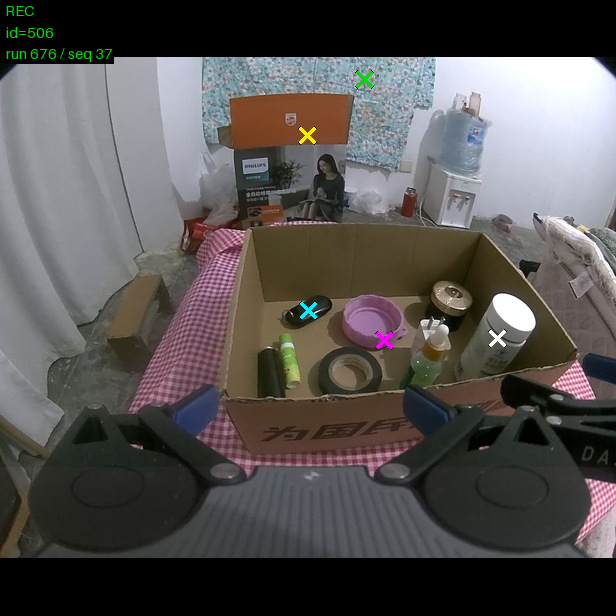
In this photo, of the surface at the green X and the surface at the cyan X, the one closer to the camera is the surface at the cyan X.
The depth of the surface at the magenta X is 32.4 centimeters.
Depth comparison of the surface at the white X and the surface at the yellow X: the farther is the surface at the yellow X.
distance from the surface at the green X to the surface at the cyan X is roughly 162.7 centimeters
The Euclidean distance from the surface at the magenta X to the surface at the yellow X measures 93.7 centimeters.
